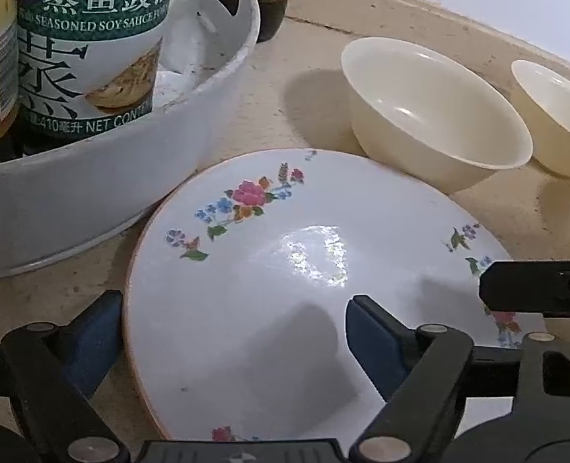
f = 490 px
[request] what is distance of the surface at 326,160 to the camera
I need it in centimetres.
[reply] 22.7 centimetres
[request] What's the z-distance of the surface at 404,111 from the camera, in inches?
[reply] 11.4 inches
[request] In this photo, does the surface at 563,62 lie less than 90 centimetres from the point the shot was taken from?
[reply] Yes
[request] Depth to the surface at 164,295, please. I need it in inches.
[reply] 6.2 inches
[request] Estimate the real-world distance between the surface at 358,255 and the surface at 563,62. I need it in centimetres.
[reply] 35.9 centimetres
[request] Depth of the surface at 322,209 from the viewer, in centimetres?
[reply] 21.4 centimetres
